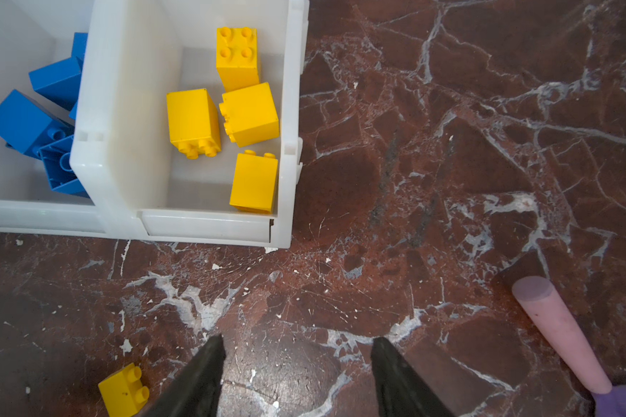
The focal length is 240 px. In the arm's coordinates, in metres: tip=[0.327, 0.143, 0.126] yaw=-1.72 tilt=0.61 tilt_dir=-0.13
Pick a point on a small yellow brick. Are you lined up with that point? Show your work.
Small yellow brick: at (254, 183)
Spot straight below the gripper: (293, 291)
Gap right in the image: about -0.029 m
Gap up in the image: about 0.082 m
Image right, in the arm's axes = (cos(yaw), sin(yaw)) = (cos(-1.72), sin(-1.72)) = (-0.149, -0.989)
Image up, in the arm's axes = (-sin(yaw), cos(yaw)) = (0.989, -0.149)
Move = gap right * image right + gap up * image up = -0.029 * (-0.149, -0.989) + 0.082 * (0.989, -0.149) = (0.085, 0.016) m
New position = tip + move = (0.327, 0.143) + (0.085, 0.016) = (0.412, 0.159) m
Distance to move = sqrt(0.085^2 + 0.016^2) = 0.086 m
Lined up (within 0.02 m)? 0.086 >= 0.02, so no
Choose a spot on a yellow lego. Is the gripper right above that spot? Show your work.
Yellow lego: at (192, 111)
Spot straight below the gripper: (293, 291)
Gap right in the image: about -0.079 m
Gap up in the image: about 0.135 m
Image right, in the arm's axes = (cos(yaw), sin(yaw)) = (cos(-1.72), sin(-1.72)) = (-0.149, -0.989)
Image up, in the arm's axes = (-sin(yaw), cos(yaw)) = (0.989, -0.149)
Move = gap right * image right + gap up * image up = -0.079 * (-0.149, -0.989) + 0.135 * (0.989, -0.149) = (0.145, 0.058) m
New position = tip + move = (0.327, 0.143) + (0.145, 0.058) = (0.472, 0.201) m
Distance to move = sqrt(0.145^2 + 0.058^2) = 0.156 m
Lined up (within 0.02 m)? 0.156 >= 0.02, so no
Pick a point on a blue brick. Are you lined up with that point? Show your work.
Blue brick: at (22, 123)
Spot straight below the gripper: (293, 291)
Gap right in the image: about -0.200 m
Gap up in the image: about 0.122 m
Image right, in the arm's axes = (cos(yaw), sin(yaw)) = (cos(-1.72), sin(-1.72)) = (-0.149, -0.989)
Image up, in the arm's axes = (-sin(yaw), cos(yaw)) = (0.989, -0.149)
Move = gap right * image right + gap up * image up = -0.200 * (-0.149, -0.989) + 0.122 * (0.989, -0.149) = (0.150, 0.180) m
New position = tip + move = (0.327, 0.143) + (0.150, 0.180) = (0.477, 0.323) m
Distance to move = sqrt(0.150^2 + 0.180^2) = 0.234 m
Lined up (within 0.02 m)? 0.234 >= 0.02, so no
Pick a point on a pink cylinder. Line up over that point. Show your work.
Pink cylinder: at (536, 294)
Spot straight below the gripper: (293, 291)
Gap right in the image: about 0.187 m
Gap up in the image: about 0.002 m
Image right, in the arm's axes = (cos(yaw), sin(yaw)) = (cos(-1.72), sin(-1.72)) = (-0.149, -0.989)
Image up, in the arm's axes = (-sin(yaw), cos(yaw)) = (0.989, -0.149)
Move = gap right * image right + gap up * image up = 0.187 * (-0.149, -0.989) + 0.002 * (0.989, -0.149) = (-0.026, -0.185) m
New position = tip + move = (0.327, 0.143) + (-0.026, -0.185) = (0.301, -0.042) m
Distance to move = sqrt((-0.026)^2 + (-0.185)^2) = 0.187 m
Lined up to begin with (within 0.02 m)? 0.187 >= 0.02, so no
